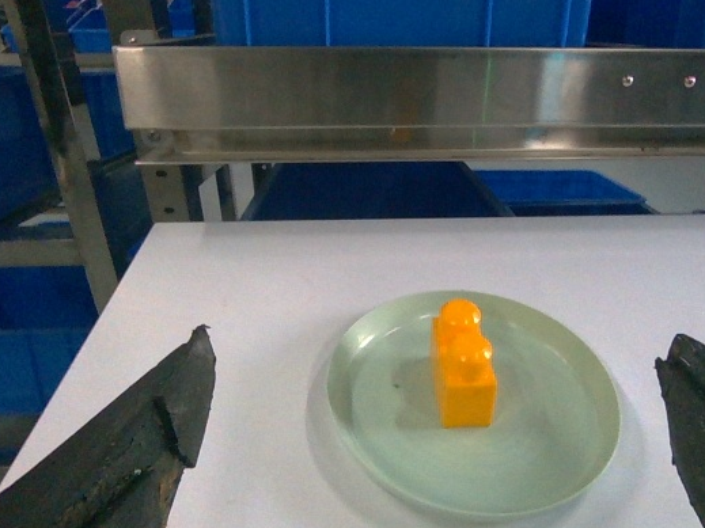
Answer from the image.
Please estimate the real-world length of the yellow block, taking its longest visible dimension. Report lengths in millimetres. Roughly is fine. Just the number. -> 77
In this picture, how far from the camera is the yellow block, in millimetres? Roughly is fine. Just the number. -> 310
